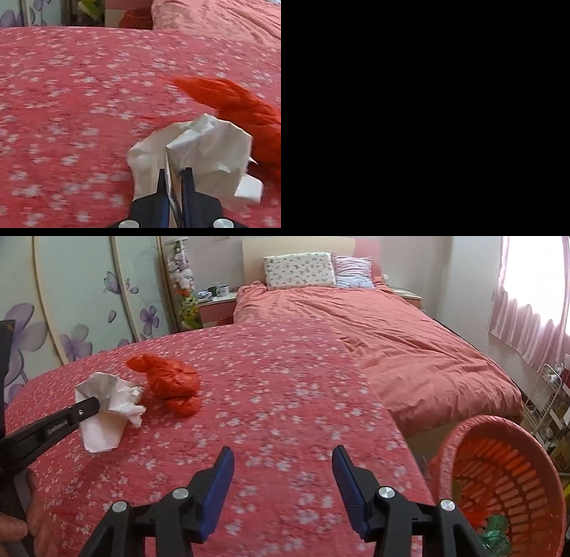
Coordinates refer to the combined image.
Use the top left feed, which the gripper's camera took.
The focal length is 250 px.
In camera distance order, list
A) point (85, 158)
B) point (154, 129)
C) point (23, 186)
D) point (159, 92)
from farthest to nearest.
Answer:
point (159, 92) > point (154, 129) > point (85, 158) > point (23, 186)

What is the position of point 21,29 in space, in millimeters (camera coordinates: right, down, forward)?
(-222, -153, 411)

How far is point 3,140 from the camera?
0.209 metres

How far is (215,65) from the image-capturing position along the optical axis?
329 mm

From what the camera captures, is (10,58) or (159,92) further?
(10,58)

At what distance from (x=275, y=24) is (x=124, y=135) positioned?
1522mm

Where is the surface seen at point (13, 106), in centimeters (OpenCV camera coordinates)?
(-13.5, -0.7, 24.5)

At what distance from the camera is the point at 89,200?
172 millimetres

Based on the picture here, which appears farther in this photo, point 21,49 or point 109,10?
point 109,10

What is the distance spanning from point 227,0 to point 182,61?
154.7 centimetres

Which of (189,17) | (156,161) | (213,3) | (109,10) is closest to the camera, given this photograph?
(156,161)

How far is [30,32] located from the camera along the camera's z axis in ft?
1.301

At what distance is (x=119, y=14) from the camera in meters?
1.951

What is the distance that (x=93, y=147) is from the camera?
21.3 centimetres

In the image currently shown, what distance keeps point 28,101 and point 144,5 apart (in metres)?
1.822

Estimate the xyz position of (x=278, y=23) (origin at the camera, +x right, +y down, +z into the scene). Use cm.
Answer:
(86.9, -59.5, 137.8)

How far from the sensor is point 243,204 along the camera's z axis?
0.135 metres

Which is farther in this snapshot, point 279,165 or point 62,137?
point 62,137

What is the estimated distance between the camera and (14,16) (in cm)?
139.0

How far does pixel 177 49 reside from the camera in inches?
14.20

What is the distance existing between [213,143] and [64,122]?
0.501 ft

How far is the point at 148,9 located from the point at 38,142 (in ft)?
6.115

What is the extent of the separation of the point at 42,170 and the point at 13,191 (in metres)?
0.030
